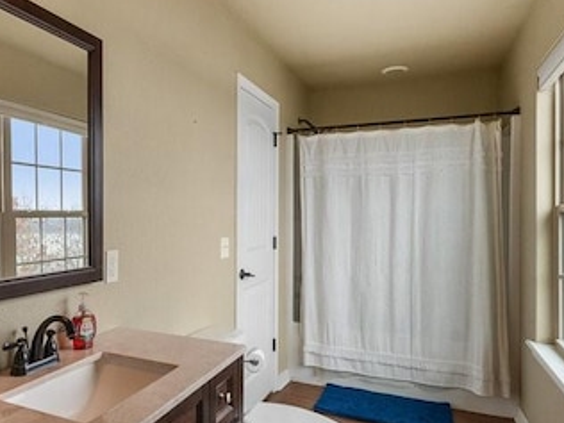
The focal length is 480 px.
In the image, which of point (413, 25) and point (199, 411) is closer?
point (199, 411)

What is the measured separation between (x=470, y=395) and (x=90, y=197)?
2.98 metres

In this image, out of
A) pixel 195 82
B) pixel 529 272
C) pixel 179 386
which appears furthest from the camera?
pixel 529 272

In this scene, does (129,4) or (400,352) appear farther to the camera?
(400,352)

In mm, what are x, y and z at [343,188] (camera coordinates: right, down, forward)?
(405, -165, 3608)

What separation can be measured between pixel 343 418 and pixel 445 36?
2515 mm

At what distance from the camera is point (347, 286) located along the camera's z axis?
361 centimetres

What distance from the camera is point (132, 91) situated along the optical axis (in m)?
1.79

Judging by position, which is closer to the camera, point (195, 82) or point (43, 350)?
point (43, 350)

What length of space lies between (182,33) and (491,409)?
9.99 feet

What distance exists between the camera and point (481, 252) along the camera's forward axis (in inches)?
132

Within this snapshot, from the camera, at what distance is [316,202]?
145 inches

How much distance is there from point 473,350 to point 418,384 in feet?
1.46

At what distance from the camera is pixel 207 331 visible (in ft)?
7.54

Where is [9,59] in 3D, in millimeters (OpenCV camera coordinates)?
(-764, -429, 1229)

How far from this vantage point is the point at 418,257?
11.4ft

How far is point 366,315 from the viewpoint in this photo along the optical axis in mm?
3570

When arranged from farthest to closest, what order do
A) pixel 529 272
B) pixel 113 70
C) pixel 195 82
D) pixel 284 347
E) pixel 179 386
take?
pixel 284 347 > pixel 529 272 > pixel 195 82 > pixel 113 70 > pixel 179 386

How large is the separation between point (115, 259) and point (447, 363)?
2.57 meters

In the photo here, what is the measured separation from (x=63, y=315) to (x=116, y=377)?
0.27 m

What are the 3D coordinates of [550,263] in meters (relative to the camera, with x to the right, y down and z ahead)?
(1.34, 0.27, 2.81)

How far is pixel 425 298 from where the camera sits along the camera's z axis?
3.47 meters

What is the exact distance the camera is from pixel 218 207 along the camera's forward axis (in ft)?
8.44
